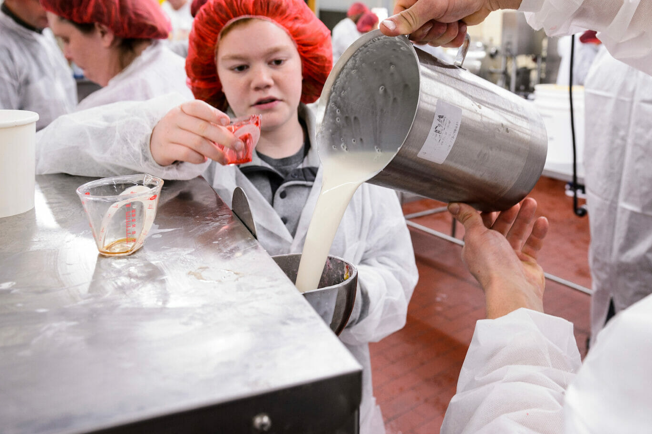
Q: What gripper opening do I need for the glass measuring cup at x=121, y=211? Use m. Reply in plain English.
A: 0.107 metres or so.
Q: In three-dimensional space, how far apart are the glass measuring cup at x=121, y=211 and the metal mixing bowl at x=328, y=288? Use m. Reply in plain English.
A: Roughly 0.275 metres in a straight line.
